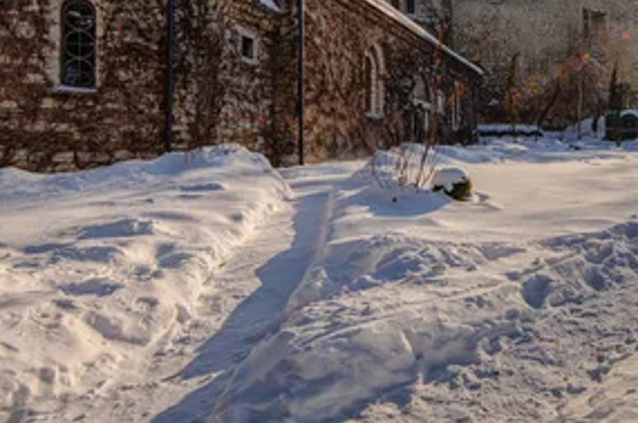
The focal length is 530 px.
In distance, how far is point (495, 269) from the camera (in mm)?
3473

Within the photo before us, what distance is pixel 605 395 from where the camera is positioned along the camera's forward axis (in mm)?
2010

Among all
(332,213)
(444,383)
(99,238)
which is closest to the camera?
(444,383)

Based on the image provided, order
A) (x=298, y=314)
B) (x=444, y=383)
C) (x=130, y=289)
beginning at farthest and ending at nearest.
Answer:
(x=130, y=289)
(x=298, y=314)
(x=444, y=383)

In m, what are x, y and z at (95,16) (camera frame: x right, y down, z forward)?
(-3.68, -3.43, 9.83)

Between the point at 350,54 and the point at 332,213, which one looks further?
the point at 350,54

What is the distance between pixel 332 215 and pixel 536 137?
19.1 m

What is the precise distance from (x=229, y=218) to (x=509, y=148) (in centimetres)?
1055

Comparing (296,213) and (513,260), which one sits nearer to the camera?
(513,260)

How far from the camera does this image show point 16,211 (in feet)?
19.2

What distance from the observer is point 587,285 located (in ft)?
10.6

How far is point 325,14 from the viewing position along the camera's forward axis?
12131 mm

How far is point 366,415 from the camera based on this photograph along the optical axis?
225 centimetres

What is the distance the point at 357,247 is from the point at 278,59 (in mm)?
8243

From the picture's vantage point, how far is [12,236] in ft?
15.8

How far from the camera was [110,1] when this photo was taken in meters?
9.81

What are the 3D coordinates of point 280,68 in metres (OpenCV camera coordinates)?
(-0.70, -3.11, 11.41)

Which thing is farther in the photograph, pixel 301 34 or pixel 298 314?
pixel 301 34

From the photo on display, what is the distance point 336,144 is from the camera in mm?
12940

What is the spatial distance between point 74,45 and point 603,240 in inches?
367

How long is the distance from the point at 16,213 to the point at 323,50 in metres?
7.93

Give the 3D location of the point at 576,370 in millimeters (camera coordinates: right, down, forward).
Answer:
(1183, 724, 2306)

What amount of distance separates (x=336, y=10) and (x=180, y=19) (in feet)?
13.3
